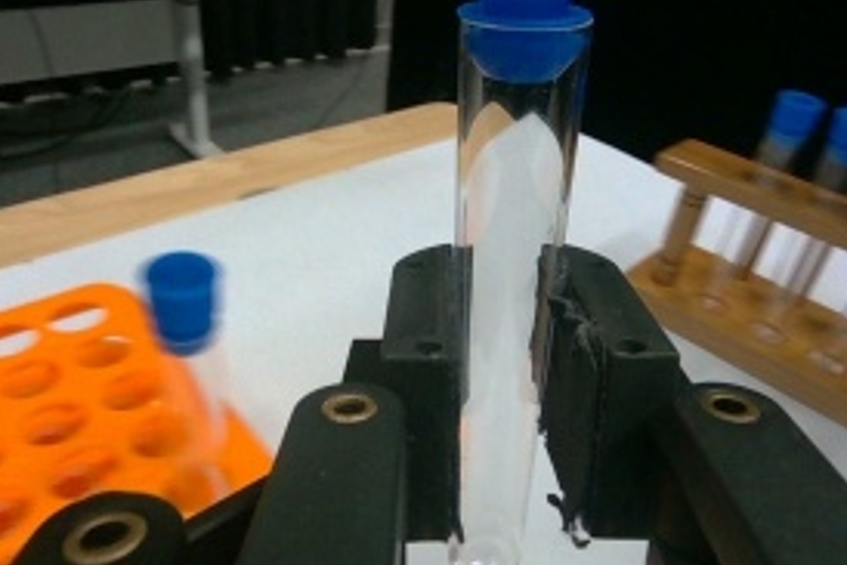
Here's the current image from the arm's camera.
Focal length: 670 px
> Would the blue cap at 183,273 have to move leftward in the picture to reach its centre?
no
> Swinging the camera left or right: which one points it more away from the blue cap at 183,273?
right
